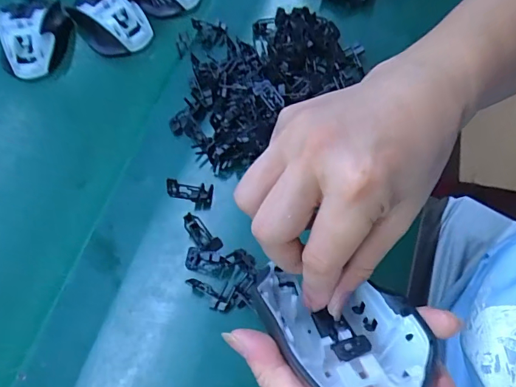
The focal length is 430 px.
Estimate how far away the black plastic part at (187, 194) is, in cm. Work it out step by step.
Edges: (166, 190), (213, 197)
Real size ≈ 4.7 cm
Apparent size = √((213 - 166)² + (197 - 190)²) = 48 px
Distance from the camera = focal length × real size / apparent size = 430 × 4.7 / 48 = 42.1 cm
